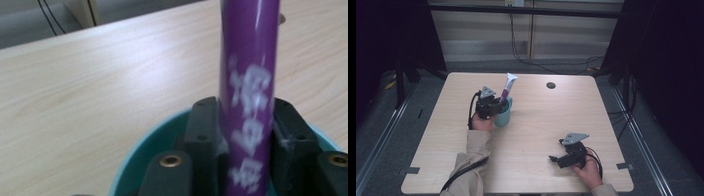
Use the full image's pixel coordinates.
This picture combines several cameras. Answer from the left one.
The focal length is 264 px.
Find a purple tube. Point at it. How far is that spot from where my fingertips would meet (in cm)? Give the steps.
Where the fingertips would meet: at (239, 117), depth ~ 11.2 cm
Purple tube: at (250, 115), depth ~ 8.1 cm
Forward = object depth - fingertip depth = 8.1 - 11.2 = -3.1 cm
Right of the fingertips ~ 0.0 cm
Down from the fingertips ~ -0.3 cm
Straight-line distance = sqrt(forward**2 + right**2 + down**2) = sqrt((-3.1)**2 + 0.0**2 + (-0.3)**2) = 3.1 cm
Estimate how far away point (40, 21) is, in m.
1.441
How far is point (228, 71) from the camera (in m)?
0.082
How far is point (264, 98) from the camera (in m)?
0.081
